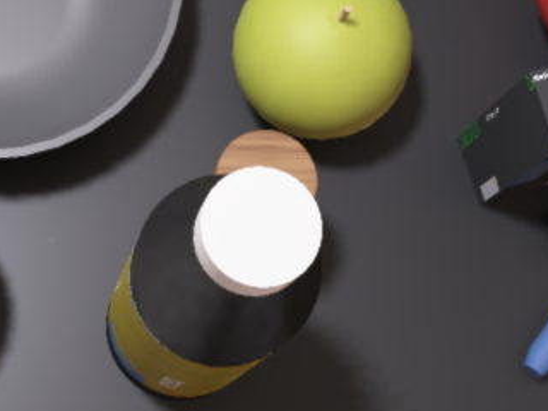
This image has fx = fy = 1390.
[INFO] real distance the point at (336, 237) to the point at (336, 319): 3.1 centimeters
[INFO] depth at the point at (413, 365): 50.8 centimeters
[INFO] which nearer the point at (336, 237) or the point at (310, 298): The point at (310, 298)
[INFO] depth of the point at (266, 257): 33.8 centimeters
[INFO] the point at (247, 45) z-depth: 48.1 centimeters
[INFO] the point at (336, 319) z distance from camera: 50.7 centimeters
